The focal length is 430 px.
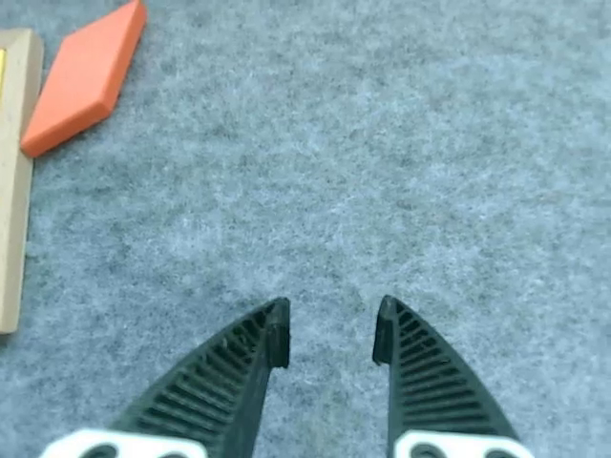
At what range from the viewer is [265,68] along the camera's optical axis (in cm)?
17.2

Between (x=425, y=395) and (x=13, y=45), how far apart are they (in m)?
0.198

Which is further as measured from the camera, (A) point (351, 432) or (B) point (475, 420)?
(A) point (351, 432)

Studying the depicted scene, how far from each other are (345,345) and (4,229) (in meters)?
0.125

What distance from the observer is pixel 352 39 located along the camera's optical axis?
174 millimetres

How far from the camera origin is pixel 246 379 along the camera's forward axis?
0.098 m

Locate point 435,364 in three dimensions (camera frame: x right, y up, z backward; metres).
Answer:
(0.026, -0.030, -0.094)

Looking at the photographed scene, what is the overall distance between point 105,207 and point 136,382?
0.064 m

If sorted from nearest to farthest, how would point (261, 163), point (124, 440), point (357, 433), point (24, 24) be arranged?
1. point (124, 440)
2. point (357, 433)
3. point (261, 163)
4. point (24, 24)

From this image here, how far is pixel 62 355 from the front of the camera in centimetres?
14.6

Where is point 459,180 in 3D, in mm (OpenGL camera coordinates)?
(51, 18, -155)

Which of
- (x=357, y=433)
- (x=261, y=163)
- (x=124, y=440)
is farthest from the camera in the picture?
(x=261, y=163)

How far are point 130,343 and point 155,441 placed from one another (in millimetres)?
75

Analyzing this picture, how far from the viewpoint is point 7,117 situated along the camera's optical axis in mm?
162

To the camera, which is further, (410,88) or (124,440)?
(410,88)

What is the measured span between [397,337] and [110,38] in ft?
0.511

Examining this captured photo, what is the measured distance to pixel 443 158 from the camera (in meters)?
0.158

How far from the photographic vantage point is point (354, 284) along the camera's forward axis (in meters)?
0.148

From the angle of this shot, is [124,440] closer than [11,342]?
Yes

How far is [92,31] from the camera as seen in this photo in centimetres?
17.0

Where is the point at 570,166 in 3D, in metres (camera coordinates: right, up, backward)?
(0.091, 0.023, -0.155)

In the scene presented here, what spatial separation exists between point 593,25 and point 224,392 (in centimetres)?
19.1

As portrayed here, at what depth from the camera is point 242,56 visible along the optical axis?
17.4cm
